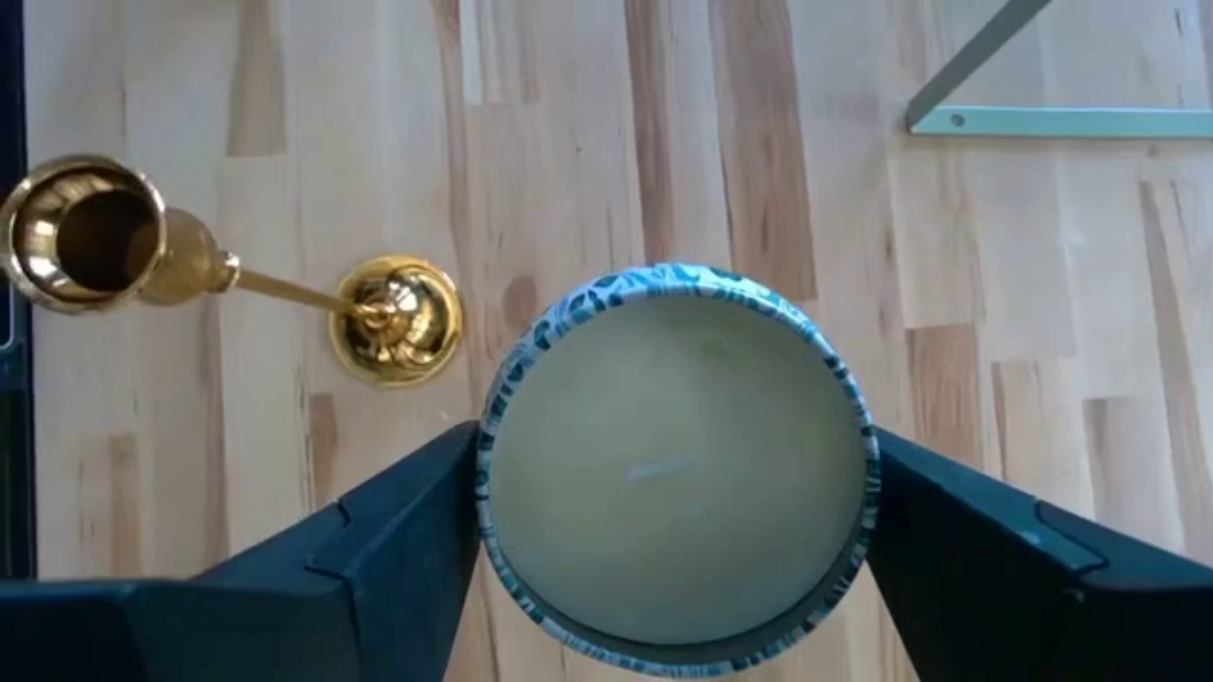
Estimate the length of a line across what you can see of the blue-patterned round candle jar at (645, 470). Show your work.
True size ≈ 5.9 cm
Edge pixels: (478, 470), (878, 470)
Size in pixels = 878 − 478 = 400 px
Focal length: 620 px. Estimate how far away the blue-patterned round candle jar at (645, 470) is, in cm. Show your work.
Depth = focal length × true size ÷ size in pixels = 620 × 5.9 ÷ 400 = 9.1 cm
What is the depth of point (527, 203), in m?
0.32
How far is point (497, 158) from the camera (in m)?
0.32
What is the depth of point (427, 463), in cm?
8.6
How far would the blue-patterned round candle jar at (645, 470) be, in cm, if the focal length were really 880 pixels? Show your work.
Depth = focal length × true size ÷ size in pixels = 880 × 5.9 ÷ 400 = 13.0 cm
